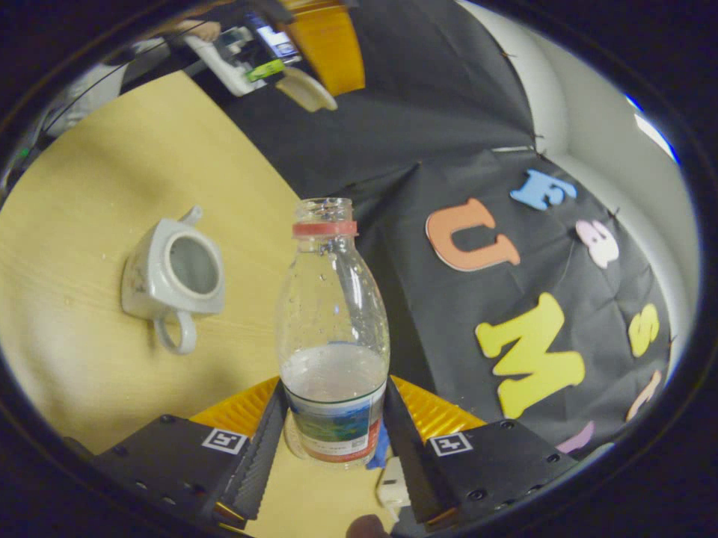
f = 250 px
Input: Next: the spot at (267, 147) or the spot at (304, 314), which is closer to the camera?
Output: It's the spot at (304, 314).
Input: How far does the spot at (332, 364) lie from the point of view of this shot?
Output: It's roughly 9.8 cm from the lens.
Input: How far is the spot at (315, 279) away from the spot at (377, 252)?
Output: It's about 69.2 cm.
Input: How much distance separates the camera from the spot at (315, 279)?
Output: 10.2 cm or so.
Input: Between the spot at (377, 252) and the spot at (160, 404), which is at greater depth?
Output: The spot at (377, 252) is more distant.
Input: Let me know the depth of the spot at (295, 335).
Output: The camera is 10.0 cm from the spot at (295, 335).
